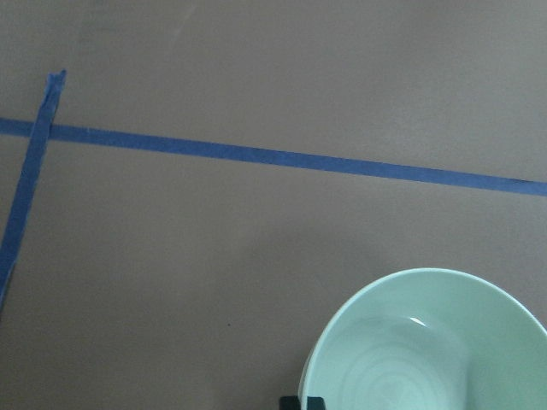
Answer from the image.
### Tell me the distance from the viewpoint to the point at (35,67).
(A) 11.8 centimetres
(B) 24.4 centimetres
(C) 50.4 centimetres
B

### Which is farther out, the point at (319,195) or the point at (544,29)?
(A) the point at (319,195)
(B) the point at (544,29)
B

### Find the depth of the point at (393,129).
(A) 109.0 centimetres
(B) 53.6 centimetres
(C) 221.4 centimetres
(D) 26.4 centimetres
D

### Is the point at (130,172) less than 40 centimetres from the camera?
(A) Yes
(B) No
A

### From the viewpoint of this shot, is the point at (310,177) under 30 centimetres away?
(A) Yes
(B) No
A

